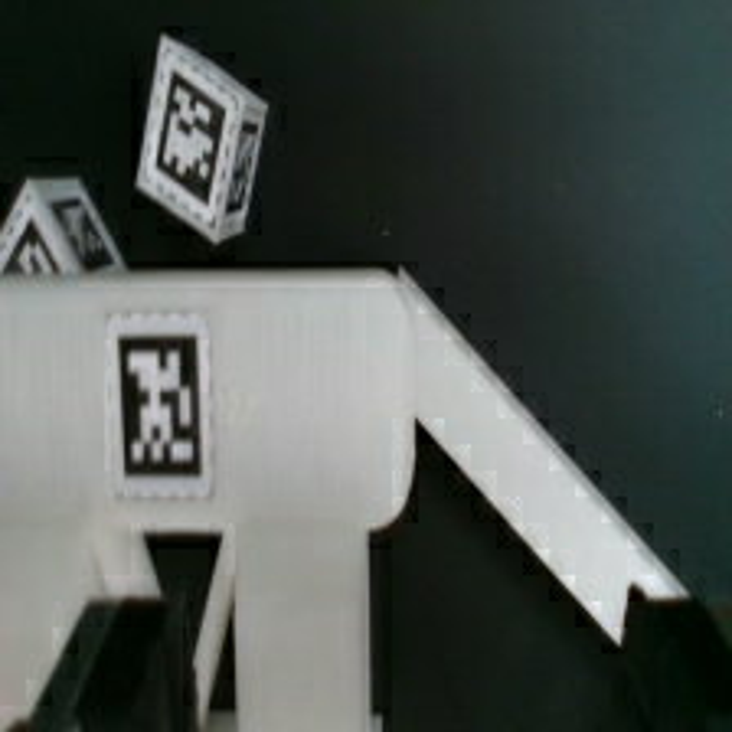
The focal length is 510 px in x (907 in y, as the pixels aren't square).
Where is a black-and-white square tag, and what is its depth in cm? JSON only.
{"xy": [158, 367], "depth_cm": 12.2}
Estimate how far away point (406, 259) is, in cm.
20.7
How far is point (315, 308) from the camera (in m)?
0.118
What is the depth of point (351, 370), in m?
0.118
